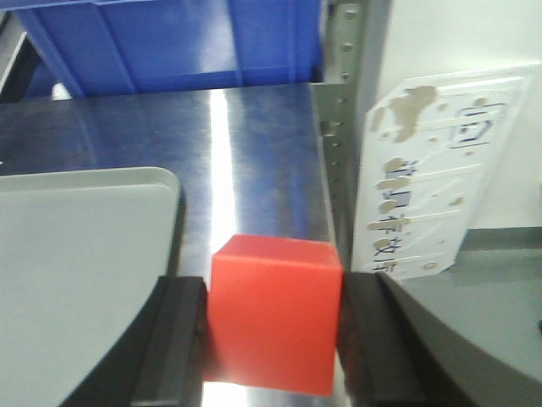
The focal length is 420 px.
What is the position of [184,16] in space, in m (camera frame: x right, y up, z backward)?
(-0.090, 0.181, -0.441)

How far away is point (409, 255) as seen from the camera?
112.5 cm

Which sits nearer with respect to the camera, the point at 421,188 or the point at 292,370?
the point at 292,370

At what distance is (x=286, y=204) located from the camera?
14.92 inches

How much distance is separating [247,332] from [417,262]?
44.77 inches

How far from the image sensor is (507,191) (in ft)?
3.353

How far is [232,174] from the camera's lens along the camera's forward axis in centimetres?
41.0

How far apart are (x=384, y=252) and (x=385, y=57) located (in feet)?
1.843

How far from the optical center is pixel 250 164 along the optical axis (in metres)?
0.416

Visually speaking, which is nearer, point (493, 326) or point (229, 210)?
point (229, 210)

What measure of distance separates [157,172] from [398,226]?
765 mm

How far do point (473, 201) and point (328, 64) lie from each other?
648 mm

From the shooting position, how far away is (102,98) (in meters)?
0.507

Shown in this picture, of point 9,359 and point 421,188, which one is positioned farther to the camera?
point 421,188

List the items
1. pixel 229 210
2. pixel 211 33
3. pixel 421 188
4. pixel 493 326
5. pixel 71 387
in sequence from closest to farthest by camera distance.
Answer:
pixel 71 387 → pixel 229 210 → pixel 211 33 → pixel 421 188 → pixel 493 326

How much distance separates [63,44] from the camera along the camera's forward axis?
1.529 ft

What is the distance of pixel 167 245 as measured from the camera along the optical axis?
1.119 feet

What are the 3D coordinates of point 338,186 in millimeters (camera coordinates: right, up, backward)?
(137, 6, -855)

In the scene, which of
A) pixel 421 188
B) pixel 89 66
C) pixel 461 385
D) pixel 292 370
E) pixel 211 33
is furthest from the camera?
pixel 421 188

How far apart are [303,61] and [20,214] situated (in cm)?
33.2

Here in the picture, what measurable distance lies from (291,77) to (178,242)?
0.250 m

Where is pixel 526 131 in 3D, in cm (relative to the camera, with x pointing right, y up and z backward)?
(52.5, 12.0, -87.3)

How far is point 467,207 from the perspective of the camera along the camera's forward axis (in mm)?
1007
